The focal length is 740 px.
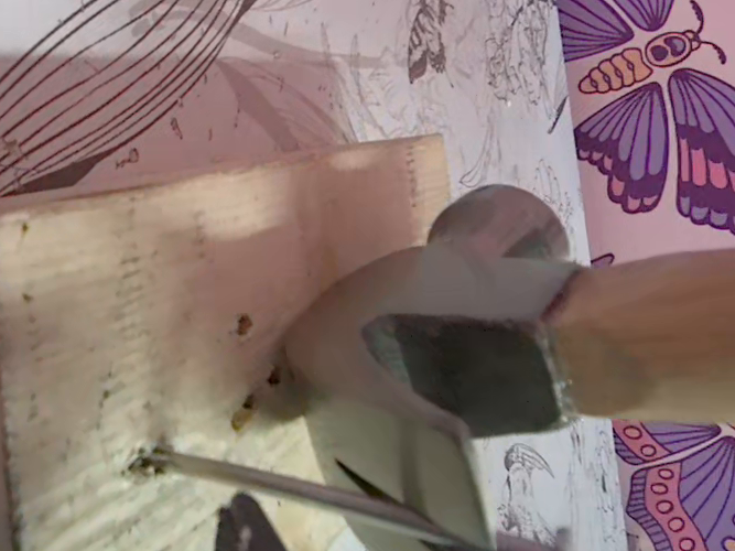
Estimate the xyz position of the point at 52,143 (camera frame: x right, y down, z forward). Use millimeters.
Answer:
(-68, -26, 152)

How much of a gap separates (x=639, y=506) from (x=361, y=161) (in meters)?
0.69

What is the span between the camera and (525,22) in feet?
1.96

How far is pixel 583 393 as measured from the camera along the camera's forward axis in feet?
0.49

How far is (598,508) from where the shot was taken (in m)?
0.69

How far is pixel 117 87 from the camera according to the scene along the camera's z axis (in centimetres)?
17.3

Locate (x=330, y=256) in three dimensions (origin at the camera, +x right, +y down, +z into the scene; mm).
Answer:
(-10, -4, 188)

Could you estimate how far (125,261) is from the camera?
0.12 m

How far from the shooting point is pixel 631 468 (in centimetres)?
81.8

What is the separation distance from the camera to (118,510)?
11.7 centimetres

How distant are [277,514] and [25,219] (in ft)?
0.28

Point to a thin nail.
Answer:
(332, 498)

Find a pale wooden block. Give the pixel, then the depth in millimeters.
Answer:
(118,338), 116 millimeters

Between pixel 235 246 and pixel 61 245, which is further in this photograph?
pixel 235 246

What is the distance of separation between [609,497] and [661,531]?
0.366 feet

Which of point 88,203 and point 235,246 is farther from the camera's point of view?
point 235,246

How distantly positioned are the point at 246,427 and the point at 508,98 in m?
0.42

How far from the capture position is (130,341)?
0.12m
